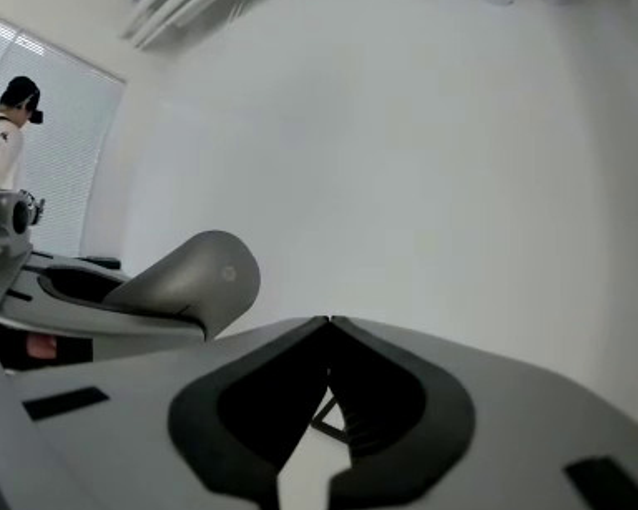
1. Estimate the distance between the camera and the spot at (x=321, y=284). [mm] Reply in plain English.
Looks like 794 mm.
2. camera to the spot at (x=294, y=47) longer than camera to the spot at (x=233, y=90)?
no
3. I'd like to know which is nearer the camera: the spot at (x=166, y=115) or the spot at (x=215, y=140). Reply in plain English.
The spot at (x=215, y=140) is the nearer one.
4. How far from the spot at (x=319, y=158) is the spot at (x=215, y=140)? [mm] Reply in plain English.
It's about 695 mm.
5. What's the distance to the spot at (x=484, y=183) from the camera position? [mm] Reply in plain English.
Around 542 mm.
